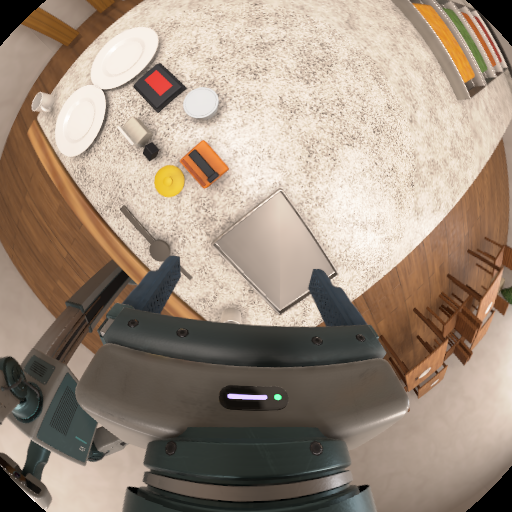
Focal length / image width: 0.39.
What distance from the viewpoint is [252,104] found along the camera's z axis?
43.9cm

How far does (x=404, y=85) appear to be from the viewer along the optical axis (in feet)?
1.29

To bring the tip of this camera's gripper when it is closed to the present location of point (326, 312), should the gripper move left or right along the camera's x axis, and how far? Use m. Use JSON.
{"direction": "right", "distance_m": 0.057}

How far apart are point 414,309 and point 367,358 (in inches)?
119.53

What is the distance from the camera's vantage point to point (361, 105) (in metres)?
0.44

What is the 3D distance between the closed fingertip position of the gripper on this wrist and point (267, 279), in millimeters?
501

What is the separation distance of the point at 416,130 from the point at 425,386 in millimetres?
4010

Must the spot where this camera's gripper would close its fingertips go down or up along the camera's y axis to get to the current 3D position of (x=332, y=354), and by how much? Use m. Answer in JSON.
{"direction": "down", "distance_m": 0.022}

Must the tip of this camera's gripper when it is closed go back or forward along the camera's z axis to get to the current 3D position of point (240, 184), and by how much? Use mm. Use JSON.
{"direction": "forward", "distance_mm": 368}

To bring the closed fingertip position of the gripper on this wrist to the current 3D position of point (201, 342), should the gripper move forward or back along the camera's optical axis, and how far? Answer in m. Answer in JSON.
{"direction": "back", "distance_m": 0.100}

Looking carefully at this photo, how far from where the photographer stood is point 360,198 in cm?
57.1

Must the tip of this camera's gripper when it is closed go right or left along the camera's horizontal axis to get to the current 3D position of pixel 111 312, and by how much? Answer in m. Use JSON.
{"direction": "left", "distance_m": 0.062}

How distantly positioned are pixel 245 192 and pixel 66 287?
2.45m

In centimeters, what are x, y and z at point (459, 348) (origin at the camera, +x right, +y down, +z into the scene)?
(389.1, 176.9, 206.5)

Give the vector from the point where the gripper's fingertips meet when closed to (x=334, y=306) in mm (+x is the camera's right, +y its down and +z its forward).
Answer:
(58, 18, -46)

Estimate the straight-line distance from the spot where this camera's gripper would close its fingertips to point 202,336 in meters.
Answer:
0.10

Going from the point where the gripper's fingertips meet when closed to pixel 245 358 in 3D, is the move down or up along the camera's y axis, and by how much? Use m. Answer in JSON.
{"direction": "down", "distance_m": 0.019}

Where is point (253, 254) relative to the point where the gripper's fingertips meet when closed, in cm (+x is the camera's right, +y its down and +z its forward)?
(0.0, -1.9, 45.4)

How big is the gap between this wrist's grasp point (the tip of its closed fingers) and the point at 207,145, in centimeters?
41.0

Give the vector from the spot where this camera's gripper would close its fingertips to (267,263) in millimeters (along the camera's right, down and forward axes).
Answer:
(45, 10, 470)
